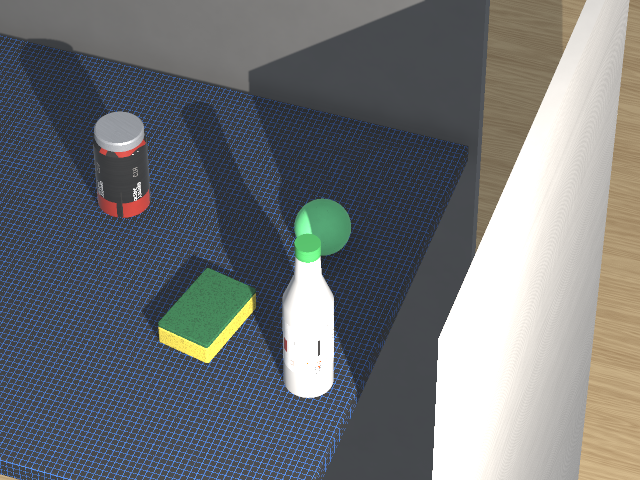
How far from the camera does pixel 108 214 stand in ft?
10.870

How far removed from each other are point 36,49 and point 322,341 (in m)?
0.744

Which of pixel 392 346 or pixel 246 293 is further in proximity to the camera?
pixel 392 346

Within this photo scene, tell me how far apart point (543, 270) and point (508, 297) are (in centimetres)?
19.9

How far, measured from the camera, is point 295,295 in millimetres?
2997

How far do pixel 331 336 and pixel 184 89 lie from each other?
1.885 feet

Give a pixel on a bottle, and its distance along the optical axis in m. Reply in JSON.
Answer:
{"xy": [308, 324], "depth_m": 3.011}

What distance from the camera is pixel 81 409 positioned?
121.62 inches

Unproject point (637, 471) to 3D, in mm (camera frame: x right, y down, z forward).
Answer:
(497, 363, 4084)

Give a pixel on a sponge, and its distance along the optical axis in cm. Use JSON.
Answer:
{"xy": [207, 315], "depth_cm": 315.1}

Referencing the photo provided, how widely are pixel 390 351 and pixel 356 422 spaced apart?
0.598ft

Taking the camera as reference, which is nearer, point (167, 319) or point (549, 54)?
point (167, 319)

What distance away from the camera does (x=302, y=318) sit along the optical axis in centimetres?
300.5

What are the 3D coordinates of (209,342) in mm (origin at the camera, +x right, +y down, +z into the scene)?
(-132, 123, 3120)

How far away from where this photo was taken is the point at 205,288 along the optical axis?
3183mm

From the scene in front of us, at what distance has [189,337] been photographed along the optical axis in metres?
3.125

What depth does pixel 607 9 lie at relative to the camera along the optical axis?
9.914ft

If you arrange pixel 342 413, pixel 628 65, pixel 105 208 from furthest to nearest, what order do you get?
1. pixel 628 65
2. pixel 105 208
3. pixel 342 413

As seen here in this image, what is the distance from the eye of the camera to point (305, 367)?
306.4 centimetres
